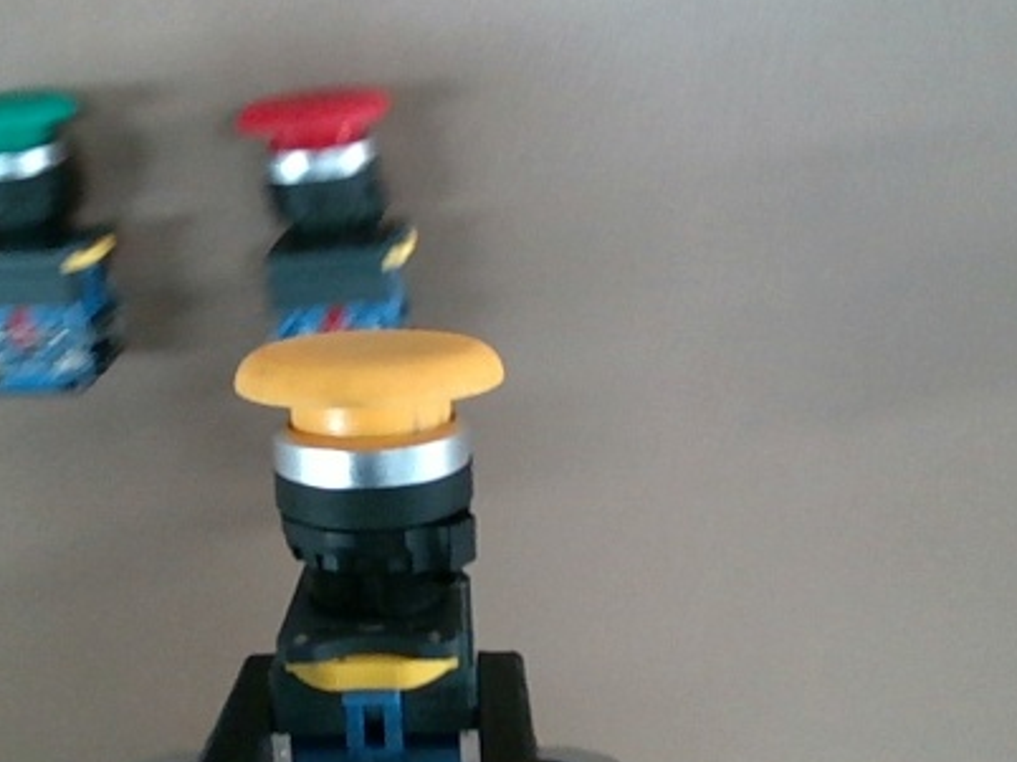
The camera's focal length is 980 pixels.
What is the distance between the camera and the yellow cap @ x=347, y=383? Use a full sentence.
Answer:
Along the camera's viewing axis, the yellow cap @ x=347, y=383 is 139 millimeters out.
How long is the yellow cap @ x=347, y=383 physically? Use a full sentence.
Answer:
Based on the photo, the length of the yellow cap @ x=347, y=383 is estimated at 40 millimeters.
